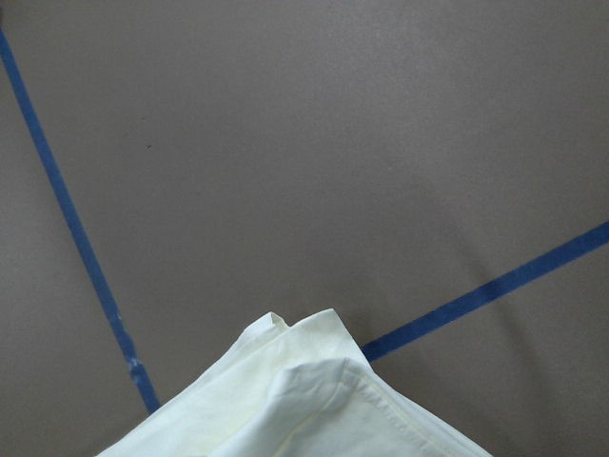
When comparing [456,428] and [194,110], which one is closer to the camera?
[456,428]

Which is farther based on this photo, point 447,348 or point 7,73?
point 7,73

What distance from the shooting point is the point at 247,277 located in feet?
0.907

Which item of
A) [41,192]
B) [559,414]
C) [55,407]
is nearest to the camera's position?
[559,414]

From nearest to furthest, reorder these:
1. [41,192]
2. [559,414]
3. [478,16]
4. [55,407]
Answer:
[559,414] < [478,16] < [55,407] < [41,192]

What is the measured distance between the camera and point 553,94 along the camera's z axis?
24.9 cm

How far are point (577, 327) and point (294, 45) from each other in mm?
235

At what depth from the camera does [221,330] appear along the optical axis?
27.7 cm

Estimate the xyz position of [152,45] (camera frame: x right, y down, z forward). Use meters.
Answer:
(-0.107, -0.128, 0.309)

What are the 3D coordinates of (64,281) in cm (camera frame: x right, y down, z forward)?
(-16.7, 3.8, 30.5)

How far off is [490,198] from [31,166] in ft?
1.031

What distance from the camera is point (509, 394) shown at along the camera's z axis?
23.8 centimetres

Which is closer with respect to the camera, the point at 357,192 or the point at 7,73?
the point at 357,192

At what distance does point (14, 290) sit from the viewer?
1.027 feet

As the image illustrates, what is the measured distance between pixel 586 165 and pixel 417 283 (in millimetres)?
113

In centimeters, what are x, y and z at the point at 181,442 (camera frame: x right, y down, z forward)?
(-7.5, 13.0, 26.5)

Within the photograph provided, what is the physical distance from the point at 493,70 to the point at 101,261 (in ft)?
0.911

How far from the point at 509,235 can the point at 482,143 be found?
55mm

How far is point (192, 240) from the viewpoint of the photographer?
287 millimetres

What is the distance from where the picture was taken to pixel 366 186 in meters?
0.267

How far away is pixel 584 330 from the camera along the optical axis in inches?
9.19

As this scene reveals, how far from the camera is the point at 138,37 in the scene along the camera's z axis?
0.312 metres

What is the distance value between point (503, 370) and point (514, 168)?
113 millimetres
